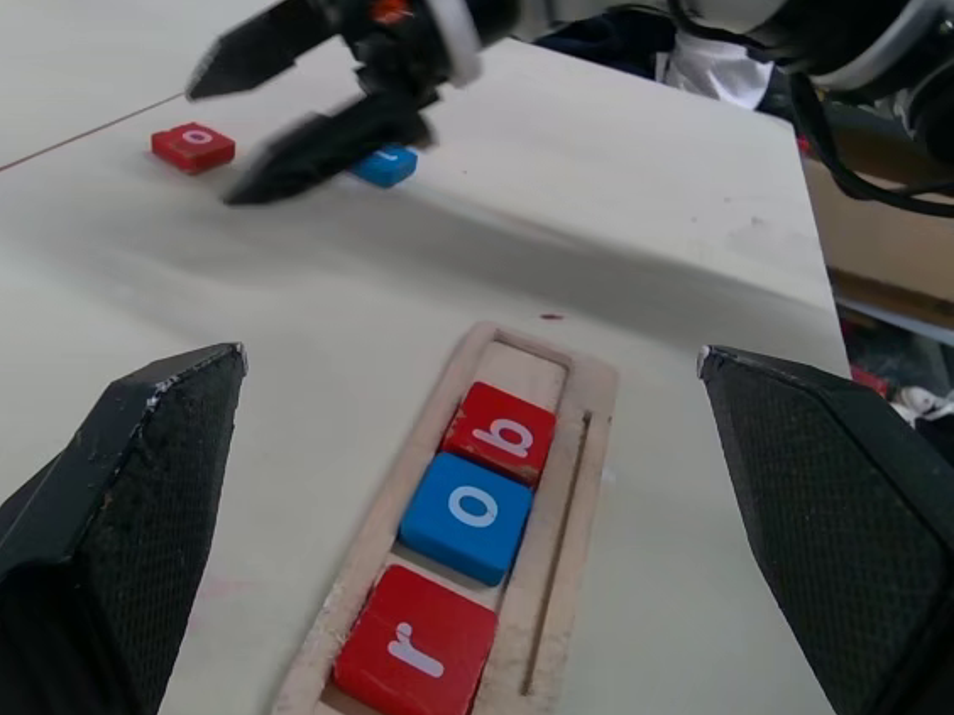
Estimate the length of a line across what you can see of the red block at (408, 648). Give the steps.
Physical span: about 3.2 cm
Edge pixels: (357, 622), (478, 683)
Span in pixels = sqrt((478 - 357)^2 + (683 - 622)^2) = 136 px
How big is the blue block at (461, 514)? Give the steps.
Physical span: about 3.3 cm
Edge pixels: (415, 493), (520, 542)
Span in pixels = sqrt((520 - 415)^2 + (542 - 493)^2) = 116 px
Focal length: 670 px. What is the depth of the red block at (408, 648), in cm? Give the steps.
Distance = focal length * physical span / span in pixels = 670 * 3.2 / 136 = 15.8 cm
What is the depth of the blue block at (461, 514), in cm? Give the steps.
Distance = focal length * physical span / span in pixels = 670 * 3.3 / 116 = 19.1 cm
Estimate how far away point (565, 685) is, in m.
0.169
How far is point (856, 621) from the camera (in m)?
0.068
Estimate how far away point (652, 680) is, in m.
0.174
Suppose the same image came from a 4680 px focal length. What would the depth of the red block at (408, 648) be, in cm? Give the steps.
Distance = focal length * physical span / span in pixels = 4680 * 3.2 / 136 = 110.1 cm
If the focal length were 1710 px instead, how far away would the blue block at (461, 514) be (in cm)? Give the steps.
Distance = focal length * physical span / span in pixels = 1710 * 3.3 / 116 = 48.6 cm
